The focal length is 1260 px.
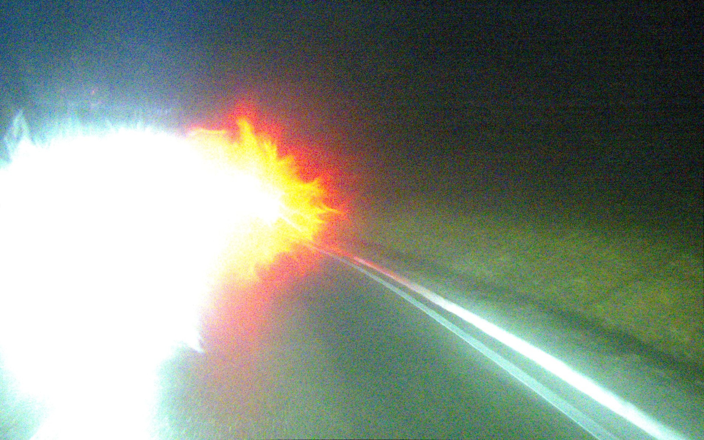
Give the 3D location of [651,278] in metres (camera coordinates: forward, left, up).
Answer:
(15.33, -3.69, -0.77)

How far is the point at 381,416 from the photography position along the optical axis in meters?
8.73

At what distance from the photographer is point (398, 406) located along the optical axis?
360 inches

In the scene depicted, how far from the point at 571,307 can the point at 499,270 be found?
4.64 meters

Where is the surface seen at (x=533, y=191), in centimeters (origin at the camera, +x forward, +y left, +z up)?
(2589, -378, 49)

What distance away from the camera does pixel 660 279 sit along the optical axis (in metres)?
14.6

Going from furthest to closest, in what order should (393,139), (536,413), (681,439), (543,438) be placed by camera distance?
1. (393,139)
2. (536,413)
3. (543,438)
4. (681,439)

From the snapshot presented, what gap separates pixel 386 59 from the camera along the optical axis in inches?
1847

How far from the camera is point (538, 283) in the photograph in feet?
58.9

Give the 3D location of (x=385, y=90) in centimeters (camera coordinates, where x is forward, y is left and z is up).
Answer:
(5268, -148, 520)

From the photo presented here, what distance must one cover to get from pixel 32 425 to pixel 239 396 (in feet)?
6.30

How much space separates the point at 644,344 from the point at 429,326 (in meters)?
2.65

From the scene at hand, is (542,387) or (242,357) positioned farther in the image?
(242,357)

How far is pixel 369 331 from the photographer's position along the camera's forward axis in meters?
13.9

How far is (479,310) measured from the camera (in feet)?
49.1

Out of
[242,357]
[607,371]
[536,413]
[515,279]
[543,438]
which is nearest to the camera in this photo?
[543,438]

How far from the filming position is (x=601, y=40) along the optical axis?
84.7 ft

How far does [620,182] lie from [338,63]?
34.0 meters

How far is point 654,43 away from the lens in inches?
961

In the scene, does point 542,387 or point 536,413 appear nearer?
point 536,413

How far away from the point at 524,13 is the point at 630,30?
16.9ft

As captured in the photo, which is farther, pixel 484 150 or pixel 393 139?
pixel 393 139

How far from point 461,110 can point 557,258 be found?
21202 mm
